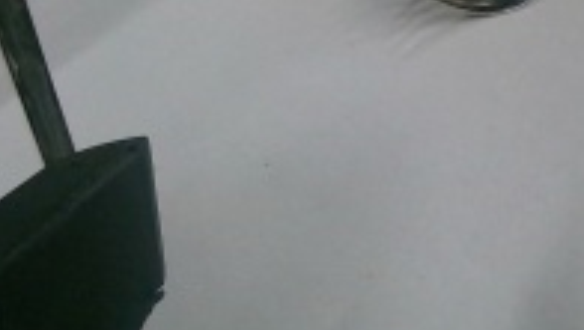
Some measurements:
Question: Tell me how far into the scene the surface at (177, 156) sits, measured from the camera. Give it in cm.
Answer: 16.9

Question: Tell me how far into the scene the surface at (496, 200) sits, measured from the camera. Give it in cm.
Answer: 15.9

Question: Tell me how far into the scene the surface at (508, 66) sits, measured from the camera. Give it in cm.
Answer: 18.9

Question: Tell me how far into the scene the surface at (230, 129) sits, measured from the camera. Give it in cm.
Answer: 17.4

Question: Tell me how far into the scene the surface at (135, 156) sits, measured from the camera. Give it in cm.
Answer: 8.0

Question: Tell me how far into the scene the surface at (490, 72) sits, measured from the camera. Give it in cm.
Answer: 18.8

